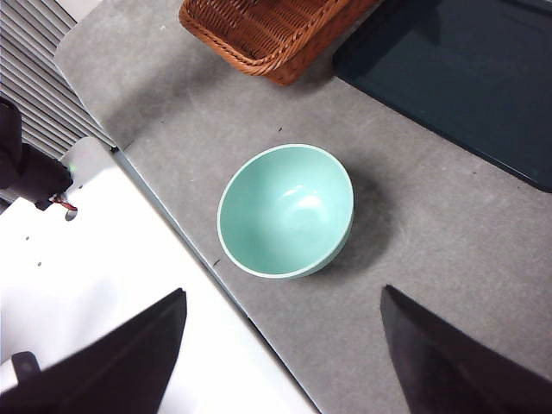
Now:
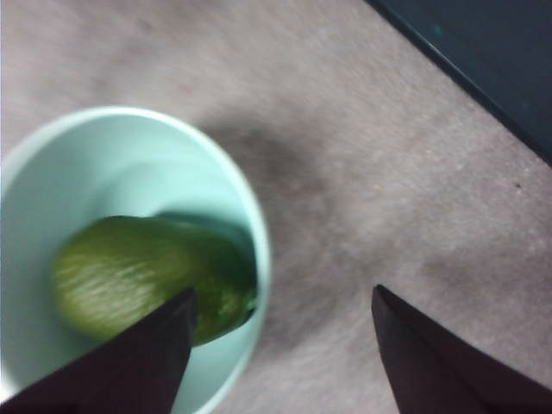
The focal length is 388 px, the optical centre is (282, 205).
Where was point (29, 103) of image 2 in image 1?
[219, 169]
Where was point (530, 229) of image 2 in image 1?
[484, 191]
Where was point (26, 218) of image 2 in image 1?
[236, 200]
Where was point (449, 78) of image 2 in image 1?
[432, 132]
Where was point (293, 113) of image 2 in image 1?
[357, 156]
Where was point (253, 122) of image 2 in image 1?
hidden
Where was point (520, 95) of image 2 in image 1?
[466, 133]
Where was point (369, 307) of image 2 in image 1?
[406, 240]
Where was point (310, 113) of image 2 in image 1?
[365, 155]
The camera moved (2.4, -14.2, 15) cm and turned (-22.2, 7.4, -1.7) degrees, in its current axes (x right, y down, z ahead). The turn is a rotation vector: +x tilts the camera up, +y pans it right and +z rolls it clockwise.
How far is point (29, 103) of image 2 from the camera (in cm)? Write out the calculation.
Match in image 1: (219, 169)
Lens distortion: small
With the camera's turn undone = (219, 169) rotated by (22.2, -7.4, 1.7) degrees = (158, -4)
Shift in x = 158 - 29 = 129 px
Pixels from centre = 158 - 282 = -124 px
Depth = (focal length · move right - pixels from centre · move ahead) / shift = (388 · 2.4 - (-124) · 15) / 129 = (931.2 - (-1860)) / 129 = 2791.2 / 129 = 21.6 cm
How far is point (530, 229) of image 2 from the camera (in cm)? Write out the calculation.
Match in image 1: (484, 191)
Lens distortion: small
With the camera's turn undone = (484, 191) rotated by (22.2, -7.4, 1.7) degrees = (441, 41)
Shift in y = 41 - 229 = -188 px
Pixels from centre = 41 - 205 = -164 px
Depth = (focal length · move down - pixels from centre · move ahead) / shift = (388 · (-14.2) - (-164) · 15) / (-188) = (-5509.6 - (-2460)) / (-188) = -3049.6 / (-188) = 16.2 cm
